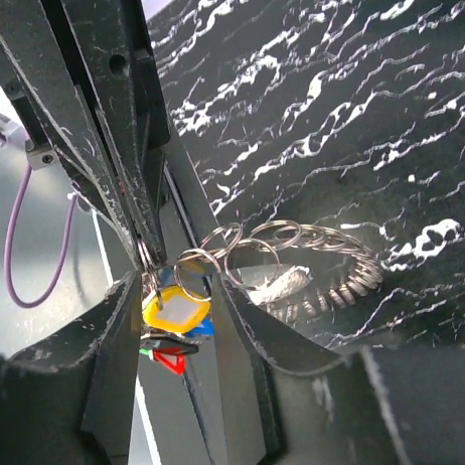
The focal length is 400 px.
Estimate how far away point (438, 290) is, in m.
0.34
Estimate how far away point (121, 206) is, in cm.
15.8
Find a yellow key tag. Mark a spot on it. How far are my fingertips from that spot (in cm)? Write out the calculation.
Where the fingertips would meet: at (176, 279), depth ≈ 14.9 cm
Yellow key tag: at (182, 313), depth ≈ 16.8 cm
Ahead = object depth - fingertip depth = 16.8 - 14.9 = 1.9 cm
Right of the fingertips ≈ 0.2 cm
Down from the fingertips ≈ 1.7 cm
Straight-line distance = √(ahead² + right² + down²) = √(1.9² + 0.2² + 1.7²) = 2.6 cm
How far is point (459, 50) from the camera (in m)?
0.39
